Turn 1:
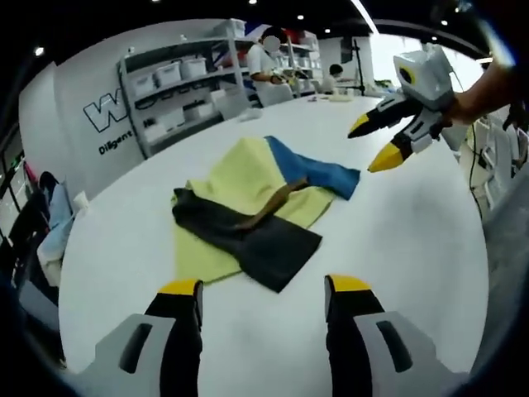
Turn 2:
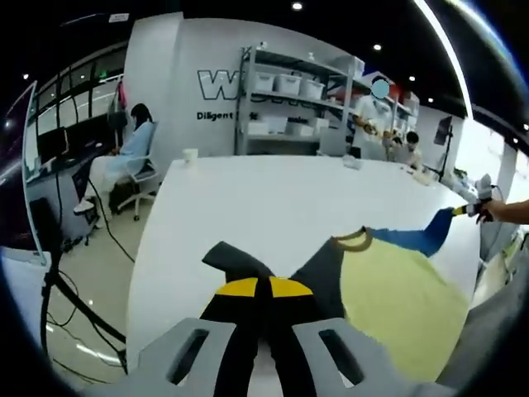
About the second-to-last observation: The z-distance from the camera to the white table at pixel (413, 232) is 172 mm.
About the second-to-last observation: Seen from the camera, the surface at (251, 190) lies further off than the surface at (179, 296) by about 216 mm.
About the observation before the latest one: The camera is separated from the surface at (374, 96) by 2254 mm.
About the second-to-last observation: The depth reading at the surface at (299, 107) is 1011 mm.
